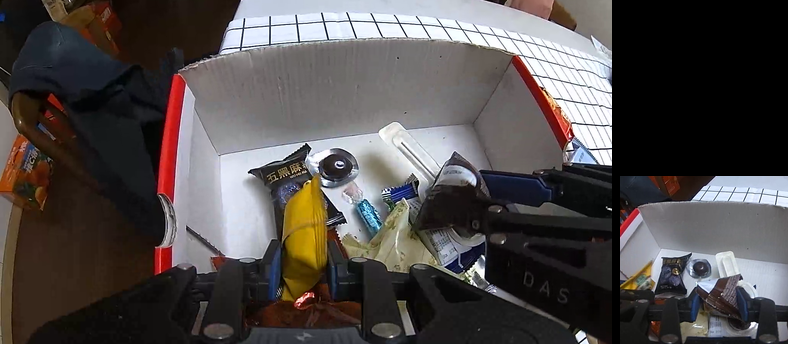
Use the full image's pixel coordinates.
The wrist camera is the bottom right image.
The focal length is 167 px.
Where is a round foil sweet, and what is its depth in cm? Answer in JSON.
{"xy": [700, 268], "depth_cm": 27.3}
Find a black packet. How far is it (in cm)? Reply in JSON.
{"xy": [671, 274], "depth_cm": 25.2}
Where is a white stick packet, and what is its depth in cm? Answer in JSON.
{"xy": [726, 264], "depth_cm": 22.7}
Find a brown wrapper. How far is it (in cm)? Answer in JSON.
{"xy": [723, 292], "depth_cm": 13.1}
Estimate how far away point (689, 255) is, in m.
0.284
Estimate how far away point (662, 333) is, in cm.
5.9
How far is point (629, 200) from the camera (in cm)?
64.8
